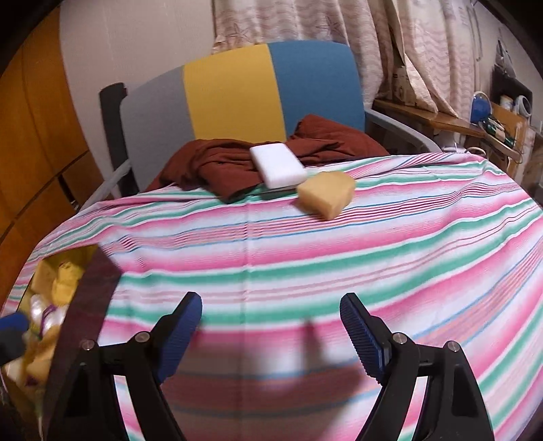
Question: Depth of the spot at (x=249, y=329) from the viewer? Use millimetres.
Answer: About 157 mm.

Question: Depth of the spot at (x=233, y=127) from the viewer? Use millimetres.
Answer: About 757 mm.

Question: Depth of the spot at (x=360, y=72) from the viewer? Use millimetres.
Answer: About 718 mm.

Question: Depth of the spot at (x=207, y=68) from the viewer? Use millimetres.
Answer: About 627 mm.

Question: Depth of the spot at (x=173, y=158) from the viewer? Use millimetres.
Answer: About 382 mm.

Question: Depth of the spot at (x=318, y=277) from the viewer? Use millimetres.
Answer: About 187 mm.

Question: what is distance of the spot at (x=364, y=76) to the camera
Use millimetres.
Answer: About 724 mm.

